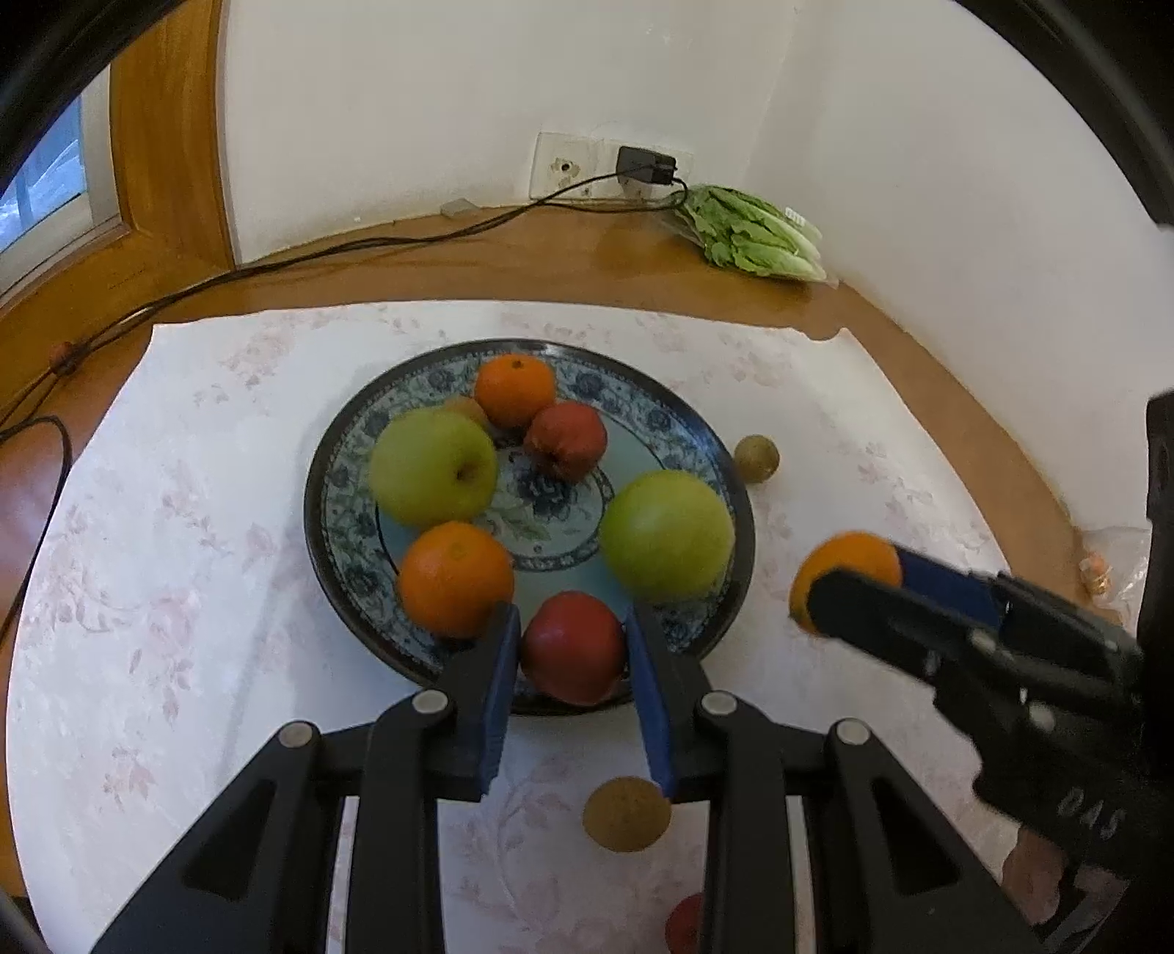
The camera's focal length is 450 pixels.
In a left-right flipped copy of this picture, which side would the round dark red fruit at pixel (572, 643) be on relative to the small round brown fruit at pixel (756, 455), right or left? Right.
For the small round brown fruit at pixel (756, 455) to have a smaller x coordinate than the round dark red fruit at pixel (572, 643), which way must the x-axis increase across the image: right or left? Left.
